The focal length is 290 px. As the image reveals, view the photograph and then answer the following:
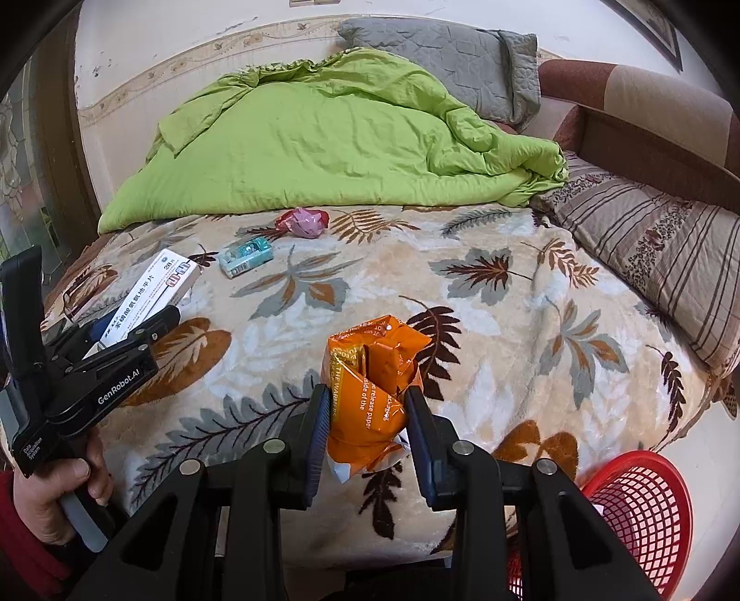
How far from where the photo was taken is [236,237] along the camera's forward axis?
18.59 inches

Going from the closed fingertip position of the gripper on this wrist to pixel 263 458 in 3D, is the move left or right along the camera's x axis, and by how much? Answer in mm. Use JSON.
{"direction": "left", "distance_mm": 30}

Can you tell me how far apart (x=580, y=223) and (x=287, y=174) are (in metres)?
0.635

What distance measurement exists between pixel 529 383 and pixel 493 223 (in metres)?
0.374

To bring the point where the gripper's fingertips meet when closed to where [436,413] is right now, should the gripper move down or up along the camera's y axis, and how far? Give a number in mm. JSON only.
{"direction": "down", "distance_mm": 37}

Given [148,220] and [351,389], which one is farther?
[148,220]

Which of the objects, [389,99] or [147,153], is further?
[147,153]

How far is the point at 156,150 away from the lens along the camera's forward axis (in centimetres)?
58.0

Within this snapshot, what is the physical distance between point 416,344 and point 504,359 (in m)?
0.169

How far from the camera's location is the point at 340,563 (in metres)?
0.145

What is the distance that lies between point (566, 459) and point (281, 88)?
958mm

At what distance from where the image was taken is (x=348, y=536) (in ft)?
0.511

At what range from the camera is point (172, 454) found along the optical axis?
18.1cm

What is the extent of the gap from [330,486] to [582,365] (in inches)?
10.63

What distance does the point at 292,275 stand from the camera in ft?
1.206

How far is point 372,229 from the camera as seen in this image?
46.1 cm

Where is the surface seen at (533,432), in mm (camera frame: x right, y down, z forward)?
(140, 93, 193)

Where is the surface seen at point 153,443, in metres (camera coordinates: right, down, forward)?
(-0.189, 0.111, 0.184)

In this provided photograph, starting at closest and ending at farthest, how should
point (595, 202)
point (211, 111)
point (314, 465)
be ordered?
1. point (314, 465)
2. point (595, 202)
3. point (211, 111)

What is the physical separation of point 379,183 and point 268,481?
1.889ft

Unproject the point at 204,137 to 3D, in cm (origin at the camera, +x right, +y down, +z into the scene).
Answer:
(-40.2, -45.8, 51.8)

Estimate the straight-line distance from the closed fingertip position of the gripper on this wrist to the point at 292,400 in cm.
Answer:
11.8

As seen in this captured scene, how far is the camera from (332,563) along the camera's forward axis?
145 millimetres

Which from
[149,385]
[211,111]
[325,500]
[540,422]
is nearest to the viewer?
[325,500]

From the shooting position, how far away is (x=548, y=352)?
9.63 inches

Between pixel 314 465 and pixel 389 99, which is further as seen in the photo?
pixel 389 99

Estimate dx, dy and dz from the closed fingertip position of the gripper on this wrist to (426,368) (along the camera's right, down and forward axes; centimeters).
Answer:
(5.3, 0.6, 11.6)
